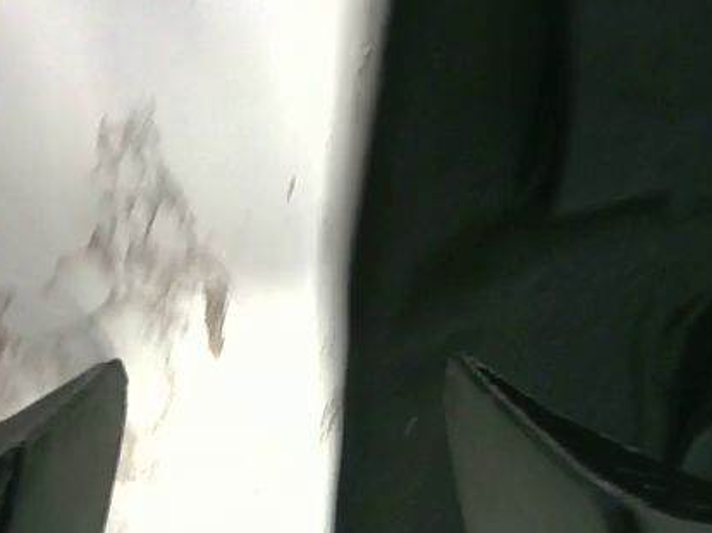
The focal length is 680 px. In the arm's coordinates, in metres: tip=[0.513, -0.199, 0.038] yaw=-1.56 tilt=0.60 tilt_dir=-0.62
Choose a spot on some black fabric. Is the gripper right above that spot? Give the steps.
Black fabric: at (595, 210)
Going straight down, the gripper lands at: (255, 341)
Gap right in the image ~ 0.096 m
Gap up in the image ~ 0.024 m
Image right, in the arm's axes = (cos(yaw), sin(yaw)) = (cos(-1.56), sin(-1.56)) = (0.011, -1.000)
Image up, in the arm's axes = (-sin(yaw), cos(yaw)) = (1.000, 0.011)
Move = gap right * image right + gap up * image up = 0.096 * (0.011, -1.000) + 0.024 * (1.000, 0.011) = (0.025, -0.096) m
New position = tip + move = (0.513, -0.199) + (0.025, -0.096) = (0.538, -0.295) m
Length of the move = sqrt(0.025**2 + (-0.096)**2) = 0.099 m
Lined up (within 0.02 m)? 0.099 >= 0.02, so no
